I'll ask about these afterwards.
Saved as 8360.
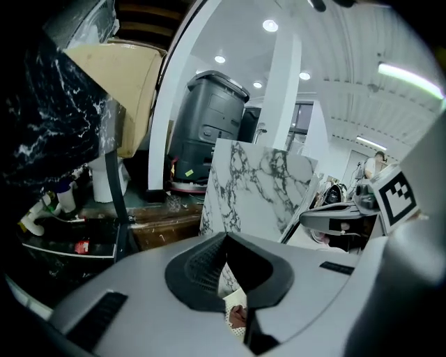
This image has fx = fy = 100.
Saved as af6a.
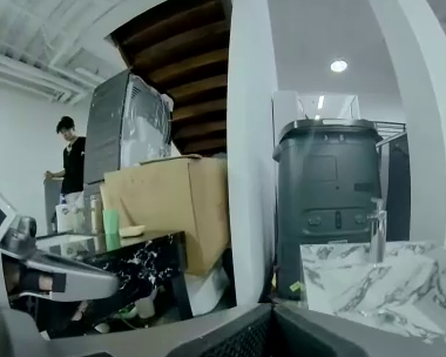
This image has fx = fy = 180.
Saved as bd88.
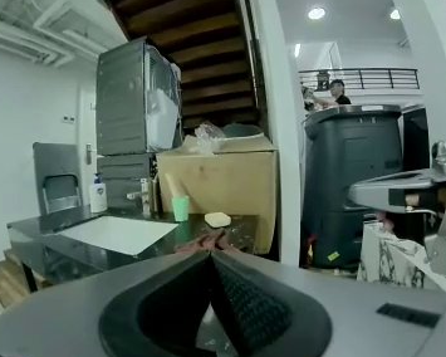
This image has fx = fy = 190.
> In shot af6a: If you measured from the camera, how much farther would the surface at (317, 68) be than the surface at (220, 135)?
Around 67.2 in deeper.
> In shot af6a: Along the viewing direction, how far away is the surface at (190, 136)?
The camera is 104.7 in from the surface at (190, 136).
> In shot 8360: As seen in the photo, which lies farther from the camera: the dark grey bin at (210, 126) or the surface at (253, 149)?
Probably the dark grey bin at (210, 126).
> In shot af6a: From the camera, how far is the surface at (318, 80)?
Close to 171.9 in.
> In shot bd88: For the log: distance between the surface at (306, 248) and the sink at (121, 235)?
It's about 41.5 in.
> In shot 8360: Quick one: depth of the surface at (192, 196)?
It's roughly 35.0 in from the lens.
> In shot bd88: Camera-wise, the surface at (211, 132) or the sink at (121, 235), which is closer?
The sink at (121, 235) is closer.
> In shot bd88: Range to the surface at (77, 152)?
About 89.1 in from the camera.
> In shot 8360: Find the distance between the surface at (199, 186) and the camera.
Around 34.6 in.
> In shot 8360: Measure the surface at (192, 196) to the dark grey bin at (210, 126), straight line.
Around 23.6 in.
